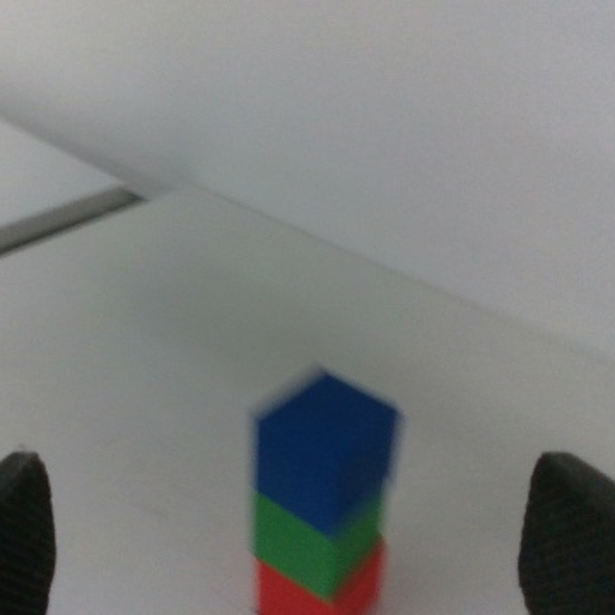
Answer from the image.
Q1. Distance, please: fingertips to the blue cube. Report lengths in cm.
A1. Approximately 21.4 cm.

